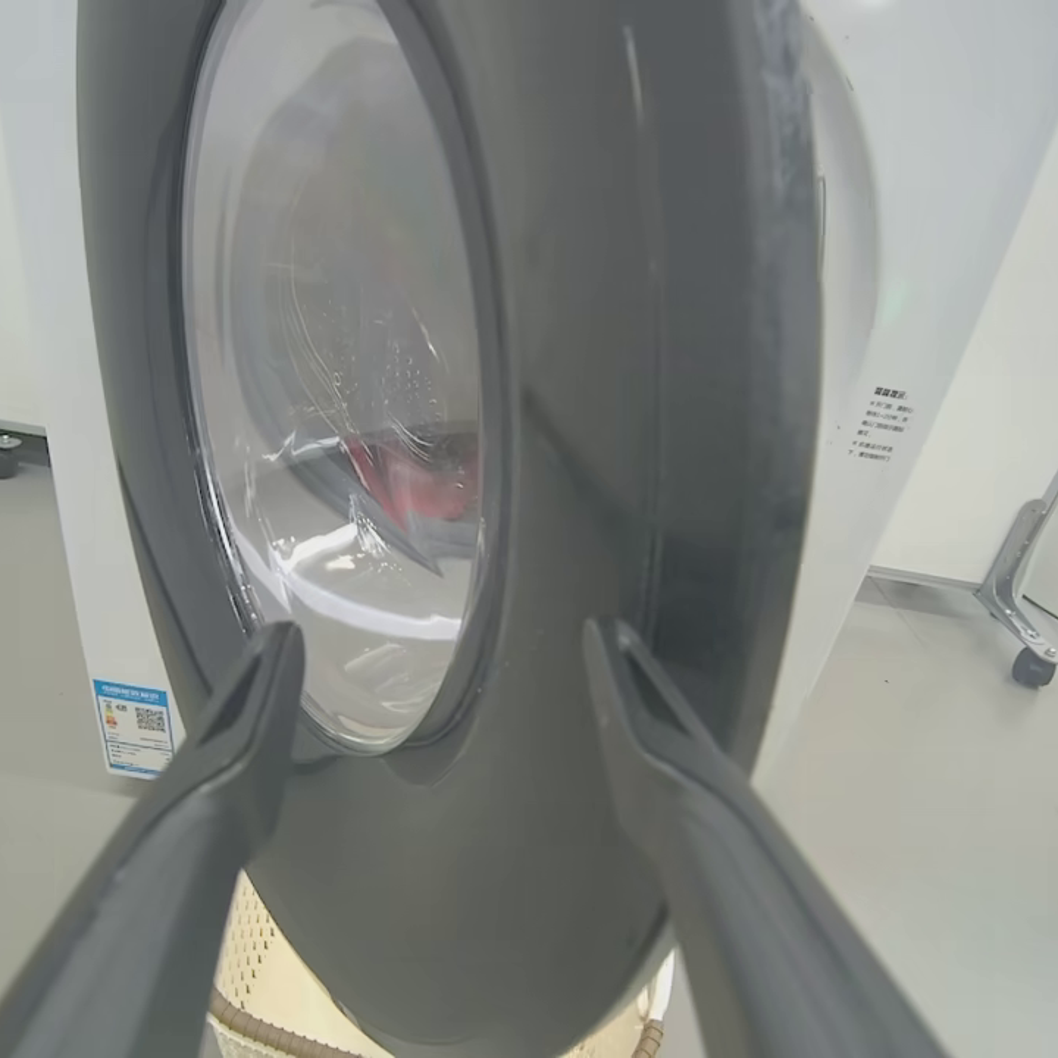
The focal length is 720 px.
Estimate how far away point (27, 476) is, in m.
1.09
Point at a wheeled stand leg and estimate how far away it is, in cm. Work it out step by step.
Location: (1035, 666)
Opposite edges: (1011, 529), (1025, 686)
Apparent size = sqrt((1025 - 1011)^2 + (686 - 529)^2) = 158 px
True size: about 22.5 cm
Depth = focal length * true size / apparent size = 720 * 22.5 / 158 = 102.5 cm
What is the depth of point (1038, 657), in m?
0.94
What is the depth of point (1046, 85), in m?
0.34
